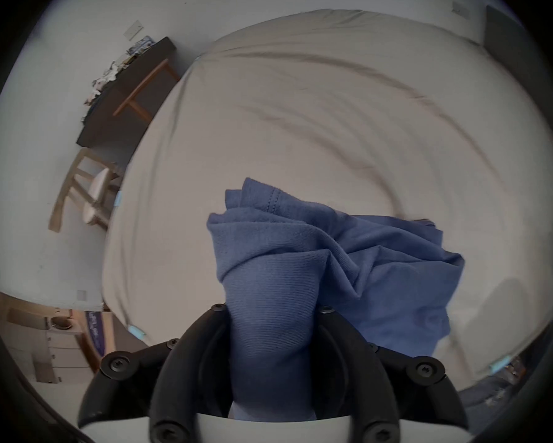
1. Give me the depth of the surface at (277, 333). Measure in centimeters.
The surface at (277, 333) sits about 9.1 centimeters away.
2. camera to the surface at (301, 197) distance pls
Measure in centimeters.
That's 19.5 centimeters.
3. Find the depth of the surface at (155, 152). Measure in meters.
Somewhere near 0.349 meters.
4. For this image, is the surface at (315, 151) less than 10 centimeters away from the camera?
No.
